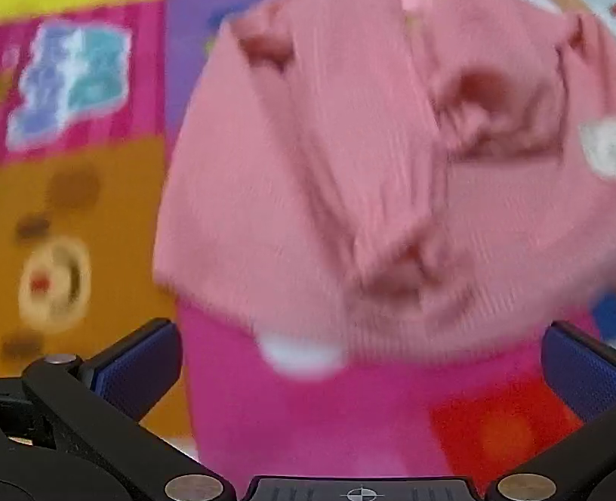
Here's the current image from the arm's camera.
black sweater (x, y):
not in the image
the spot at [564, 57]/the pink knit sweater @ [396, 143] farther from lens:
the spot at [564, 57]
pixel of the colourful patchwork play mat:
[41, 82]
